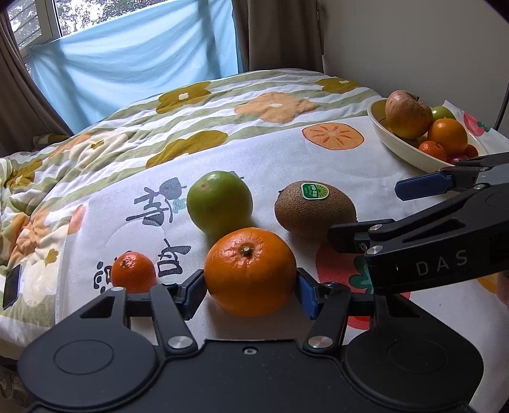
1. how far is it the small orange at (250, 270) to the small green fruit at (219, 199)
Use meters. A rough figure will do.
0.07 m
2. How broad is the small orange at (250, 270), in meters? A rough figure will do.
I'd say 0.05 m.
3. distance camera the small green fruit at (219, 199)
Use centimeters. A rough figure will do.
Close to 17 cm.
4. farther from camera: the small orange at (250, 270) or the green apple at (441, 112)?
The green apple is more distant.
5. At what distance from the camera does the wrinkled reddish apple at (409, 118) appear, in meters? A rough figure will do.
It's roughly 0.23 m from the lens.
